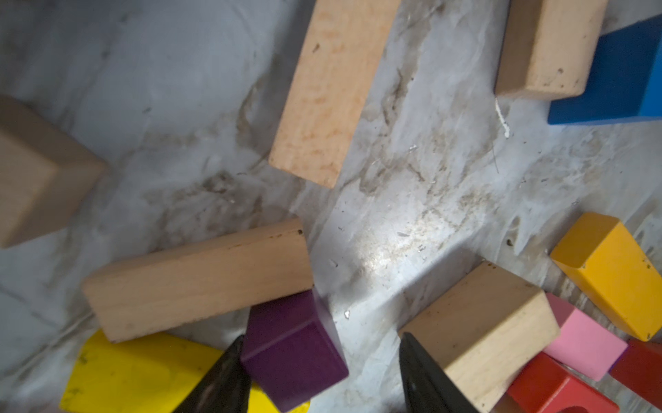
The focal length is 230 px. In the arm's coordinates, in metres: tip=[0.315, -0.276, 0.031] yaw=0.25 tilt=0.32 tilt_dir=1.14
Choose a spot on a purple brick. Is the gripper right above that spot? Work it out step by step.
Purple brick: pixel (294, 351)
Spot straight below the gripper: (327, 344)
Error right in the image: about -0.014 m
Error up in the image: about 0.012 m, after correcting for the viewing angle (in raw pixels, the point is below the landing spot)
Image right, in the arm's axes = (cos(yaw), sin(yaw)) = (cos(0.25), sin(0.25)) = (0.969, 0.247)
Image up, in the arm's axes = (-sin(yaw), cos(yaw)) = (-0.247, 0.969)
Move = error right * image right + error up * image up = -0.014 * (0.969, 0.247) + 0.012 * (-0.247, 0.969) = (-0.017, 0.008) m
New position = tip + move = (0.315, -0.276) + (-0.017, 0.008) = (0.298, -0.268) m
Length of the move = sqrt((-0.017)^2 + 0.008^2) = 0.019 m
Lined up (within 0.02 m)? 0.019 < 0.02, so yes
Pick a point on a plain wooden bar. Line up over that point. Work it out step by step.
Plain wooden bar: pixel (200, 279)
Spot straight below the gripper: (327, 344)
Error right in the image: about -0.043 m
Error up in the image: about 0.033 m
Image right, in the arm's axes = (cos(yaw), sin(yaw)) = (cos(0.25), sin(0.25)) = (0.969, 0.247)
Image up, in the arm's axes = (-sin(yaw), cos(yaw)) = (-0.247, 0.969)
Move = error right * image right + error up * image up = -0.043 * (0.969, 0.247) + 0.033 * (-0.247, 0.969) = (-0.050, 0.021) m
New position = tip + move = (0.315, -0.276) + (-0.050, 0.021) = (0.265, -0.255) m
Length of the move = sqrt((-0.050)^2 + 0.021^2) = 0.054 m
Already lined up (within 0.02 m)? 0.054 >= 0.02, so no
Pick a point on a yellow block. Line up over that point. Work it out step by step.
Yellow block: pixel (143, 372)
Spot straight below the gripper: (327, 344)
Error right in the image: about -0.067 m
Error up in the image: about 0.000 m
Image right, in the arm's axes = (cos(yaw), sin(yaw)) = (cos(0.25), sin(0.25)) = (0.969, 0.247)
Image up, in the arm's axes = (-sin(yaw), cos(yaw)) = (-0.247, 0.969)
Move = error right * image right + error up * image up = -0.067 * (0.969, 0.247) + 0.000 * (-0.247, 0.969) = (-0.065, -0.017) m
New position = tip + move = (0.315, -0.276) + (-0.065, -0.017) = (0.250, -0.293) m
Length of the move = sqrt((-0.065)^2 + (-0.017)^2) = 0.067 m
Already lined up (within 0.02 m)? 0.067 >= 0.02, so no
